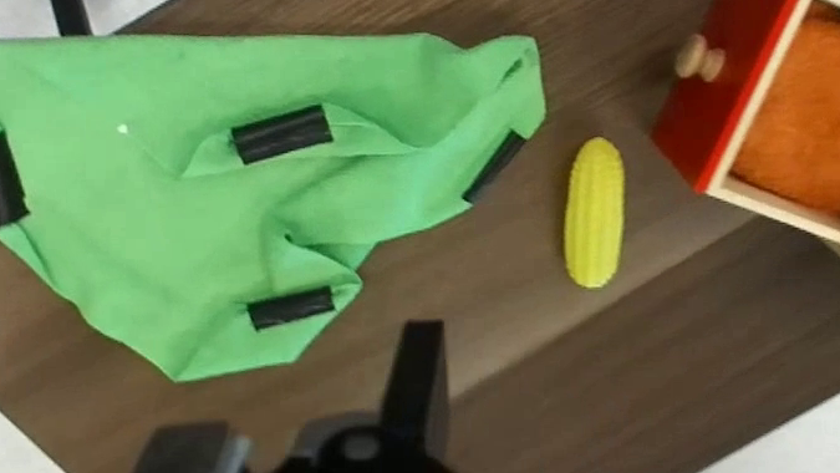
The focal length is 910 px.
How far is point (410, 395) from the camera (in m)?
0.129
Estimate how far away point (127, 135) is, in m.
0.465
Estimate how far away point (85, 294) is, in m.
0.495
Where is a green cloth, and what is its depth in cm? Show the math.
Location: (171, 173)
Endpoints: (248, 38), (249, 367)
Apparent size = sqrt((249 - 248)^2 + (367 - 38)^2) = 329 px
True size: about 18.4 cm
Depth = focal length * true size / apparent size = 910 * 18.4 / 329 = 50.9 cm
